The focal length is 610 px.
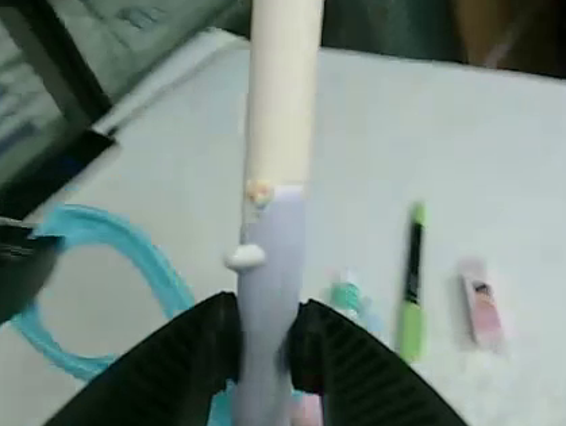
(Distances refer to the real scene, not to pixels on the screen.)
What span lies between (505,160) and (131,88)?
511 mm

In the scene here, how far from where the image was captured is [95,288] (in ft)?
1.923

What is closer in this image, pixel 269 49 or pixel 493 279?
pixel 269 49

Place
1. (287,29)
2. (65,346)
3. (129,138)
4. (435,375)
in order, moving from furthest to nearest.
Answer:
(129,138) → (65,346) → (435,375) → (287,29)

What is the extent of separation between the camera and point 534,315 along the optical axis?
403 mm

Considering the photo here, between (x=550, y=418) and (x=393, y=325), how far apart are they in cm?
11.7

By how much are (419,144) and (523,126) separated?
0.297 feet

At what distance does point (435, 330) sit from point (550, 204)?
0.458ft

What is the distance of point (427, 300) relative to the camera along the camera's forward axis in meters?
0.440

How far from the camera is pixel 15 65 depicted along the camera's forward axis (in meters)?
0.734

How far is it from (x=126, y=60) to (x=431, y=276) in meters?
0.533

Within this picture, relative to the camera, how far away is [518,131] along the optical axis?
53.9 centimetres

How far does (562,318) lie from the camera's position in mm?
394

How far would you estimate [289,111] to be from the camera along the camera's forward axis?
126 millimetres

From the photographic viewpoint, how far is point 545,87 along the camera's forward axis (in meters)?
0.569

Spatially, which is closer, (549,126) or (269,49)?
(269,49)

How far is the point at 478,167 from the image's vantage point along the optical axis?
525 mm

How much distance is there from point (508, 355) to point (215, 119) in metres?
0.468

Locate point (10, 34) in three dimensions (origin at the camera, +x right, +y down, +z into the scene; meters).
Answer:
(-0.320, -0.209, 0.715)

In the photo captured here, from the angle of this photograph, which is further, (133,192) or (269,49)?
(133,192)

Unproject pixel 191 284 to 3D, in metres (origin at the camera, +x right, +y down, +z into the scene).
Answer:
(-0.082, 0.064, 0.542)

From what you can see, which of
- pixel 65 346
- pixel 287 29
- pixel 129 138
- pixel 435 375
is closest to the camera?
pixel 287 29

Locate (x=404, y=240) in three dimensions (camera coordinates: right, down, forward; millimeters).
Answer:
(98, 22, 492)
